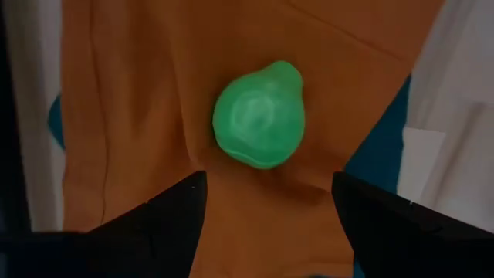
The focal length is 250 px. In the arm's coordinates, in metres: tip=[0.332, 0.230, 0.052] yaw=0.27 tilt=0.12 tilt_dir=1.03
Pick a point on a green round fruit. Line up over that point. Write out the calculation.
Green round fruit: at (258, 116)
Going straight down, the gripper lands at: (263, 164)
Gap right in the picture ~ -0.004 m
Gap up in the picture ~ 0.027 m
Picture right, in the arm's axes = (cos(yaw), sin(yaw)) = (cos(0.27), sin(0.27)) = (0.964, 0.267)
Picture up, in the arm's axes = (-sin(yaw), cos(yaw)) = (-0.267, 0.964)
Move = gap right * picture right + gap up * picture up = -0.004 * (0.964, 0.267) + 0.027 * (-0.267, 0.964) = (-0.011, 0.025) m
Goal = tip + move = (0.332, 0.230) + (-0.011, 0.025) = (0.321, 0.255) m
Distance to move = sqrt((-0.011)**2 + 0.025**2) = 0.027 m
Already lined up (within 0.02 m)? 0.027 >= 0.02, so no
